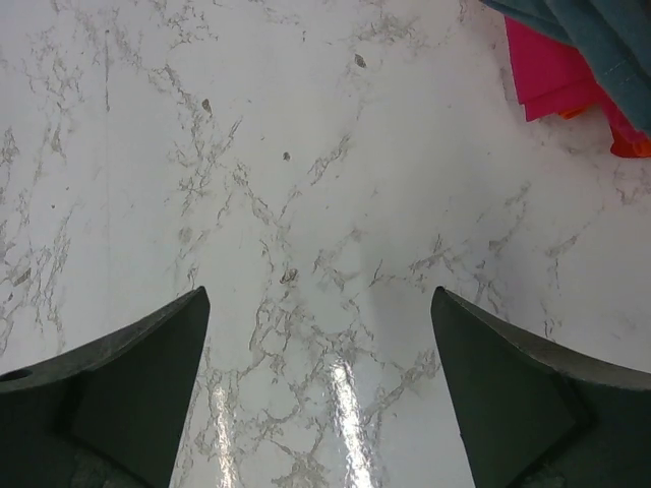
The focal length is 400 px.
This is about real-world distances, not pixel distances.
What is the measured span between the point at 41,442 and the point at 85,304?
30.1 cm

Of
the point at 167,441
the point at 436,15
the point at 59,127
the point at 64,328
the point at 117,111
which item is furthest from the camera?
the point at 59,127

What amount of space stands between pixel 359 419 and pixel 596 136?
0.191 metres

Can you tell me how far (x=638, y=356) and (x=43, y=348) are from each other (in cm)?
41.1

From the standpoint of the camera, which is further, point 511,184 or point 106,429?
point 511,184

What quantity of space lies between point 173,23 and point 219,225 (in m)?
0.210

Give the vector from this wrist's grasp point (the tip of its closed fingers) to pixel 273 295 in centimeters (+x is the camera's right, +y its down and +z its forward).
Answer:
(-3.0, 1.1, 10.5)

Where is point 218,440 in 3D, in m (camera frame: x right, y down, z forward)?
(-0.066, 0.123, 0.248)

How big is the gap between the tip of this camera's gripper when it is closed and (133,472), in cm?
7.8

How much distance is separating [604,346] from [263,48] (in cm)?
29.2

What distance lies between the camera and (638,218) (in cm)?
18.4

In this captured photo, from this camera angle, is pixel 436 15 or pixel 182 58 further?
pixel 182 58

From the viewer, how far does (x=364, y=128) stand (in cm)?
25.4

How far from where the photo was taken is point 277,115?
0.285 m

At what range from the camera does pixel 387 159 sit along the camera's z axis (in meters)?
0.243

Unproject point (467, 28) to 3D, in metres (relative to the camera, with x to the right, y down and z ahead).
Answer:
(0.088, -0.132, 0.240)

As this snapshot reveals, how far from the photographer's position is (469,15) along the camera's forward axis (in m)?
0.241

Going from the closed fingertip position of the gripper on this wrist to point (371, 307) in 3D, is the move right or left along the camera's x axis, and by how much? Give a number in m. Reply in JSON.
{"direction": "right", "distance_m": 0.029}

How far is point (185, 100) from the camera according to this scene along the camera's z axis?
12.91 inches

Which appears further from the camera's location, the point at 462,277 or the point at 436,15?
the point at 436,15

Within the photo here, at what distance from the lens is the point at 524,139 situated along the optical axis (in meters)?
0.212

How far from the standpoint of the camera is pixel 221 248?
279 mm

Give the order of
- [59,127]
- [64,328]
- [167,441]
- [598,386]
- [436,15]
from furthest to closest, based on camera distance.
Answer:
[59,127], [64,328], [436,15], [167,441], [598,386]

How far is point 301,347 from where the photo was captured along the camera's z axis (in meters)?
0.239

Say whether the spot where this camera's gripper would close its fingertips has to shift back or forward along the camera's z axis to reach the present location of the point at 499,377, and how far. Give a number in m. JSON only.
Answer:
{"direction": "back", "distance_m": 0.055}

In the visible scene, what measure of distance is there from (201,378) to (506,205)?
21.5 centimetres

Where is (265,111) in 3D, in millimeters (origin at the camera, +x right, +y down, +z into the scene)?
(-42, -98, 290)
